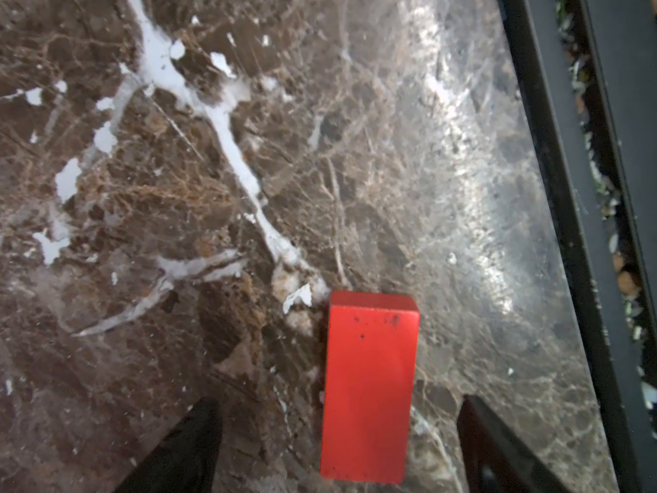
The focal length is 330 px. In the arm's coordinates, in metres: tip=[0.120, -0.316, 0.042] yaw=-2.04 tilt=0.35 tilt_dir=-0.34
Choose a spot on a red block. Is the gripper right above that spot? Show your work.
Red block: pixel (374, 321)
Where the gripper would land: (340, 384)
Offset right in the picture ≈ 0.011 m
Offset up in the picture ≈ 0.021 m
Picture right, in the arm's axes = (cos(yaw), sin(yaw)) = (cos(-2.04), sin(-2.04)) = (-0.452, -0.892)
Picture up, in the arm's axes = (-sin(yaw), cos(yaw)) = (0.892, -0.452)
Move = offset right * picture right + offset up * picture up = 0.011 * (-0.452, -0.892) + 0.021 * (0.892, -0.452) = (0.014, -0.019) m
New position = tip + move = (0.120, -0.316) + (0.014, -0.019) = (0.134, -0.335) m
Length of the move = sqrt(0.014^2 + (-0.019)^2) = 0.024 m
Lined up (within 0.02 m)? 0.024 >= 0.02, so no
